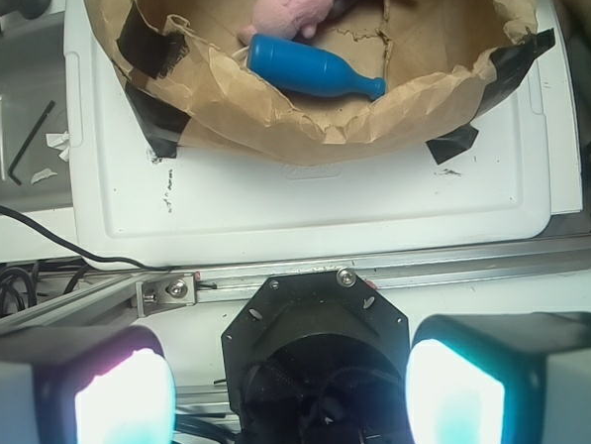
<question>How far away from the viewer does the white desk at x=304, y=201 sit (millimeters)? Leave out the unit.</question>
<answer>281</answer>
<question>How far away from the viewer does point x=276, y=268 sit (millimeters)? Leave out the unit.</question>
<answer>282</answer>
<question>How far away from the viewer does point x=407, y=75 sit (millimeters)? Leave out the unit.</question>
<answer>277</answer>
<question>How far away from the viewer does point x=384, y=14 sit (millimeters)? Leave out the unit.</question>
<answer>272</answer>
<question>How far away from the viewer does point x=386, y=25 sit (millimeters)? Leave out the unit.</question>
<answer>273</answer>
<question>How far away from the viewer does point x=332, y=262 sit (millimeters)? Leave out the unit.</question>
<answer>282</answer>
